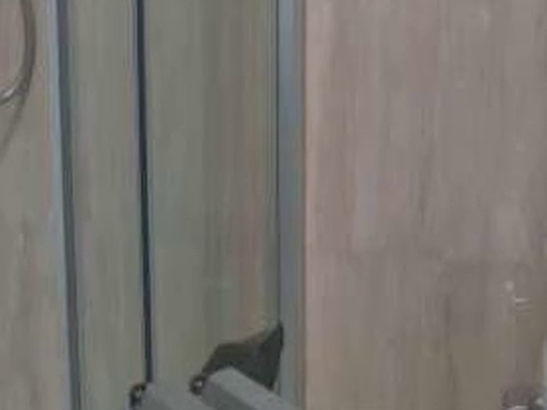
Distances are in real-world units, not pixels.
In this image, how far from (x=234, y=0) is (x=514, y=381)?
1.873ft

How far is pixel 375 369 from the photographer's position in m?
0.98

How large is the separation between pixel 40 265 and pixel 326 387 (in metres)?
0.49

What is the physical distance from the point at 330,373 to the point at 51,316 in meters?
0.47

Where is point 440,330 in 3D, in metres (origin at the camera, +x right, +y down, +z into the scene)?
(0.250, 0.143, 0.938)

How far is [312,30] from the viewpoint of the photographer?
943mm

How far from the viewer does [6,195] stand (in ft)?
3.78

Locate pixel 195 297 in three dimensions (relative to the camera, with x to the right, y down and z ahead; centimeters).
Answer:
(-8.5, 7.9, 77.8)

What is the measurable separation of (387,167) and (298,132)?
0.14 metres

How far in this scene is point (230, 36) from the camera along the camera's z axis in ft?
2.73

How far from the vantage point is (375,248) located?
3.133ft

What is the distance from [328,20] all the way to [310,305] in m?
0.33

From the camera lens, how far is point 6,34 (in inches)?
43.85

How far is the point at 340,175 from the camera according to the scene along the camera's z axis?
0.96m

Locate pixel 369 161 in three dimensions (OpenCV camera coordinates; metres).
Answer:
(0.143, -0.047, 0.938)

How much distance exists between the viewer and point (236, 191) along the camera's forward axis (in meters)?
0.92

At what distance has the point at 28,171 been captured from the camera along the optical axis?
1133 millimetres
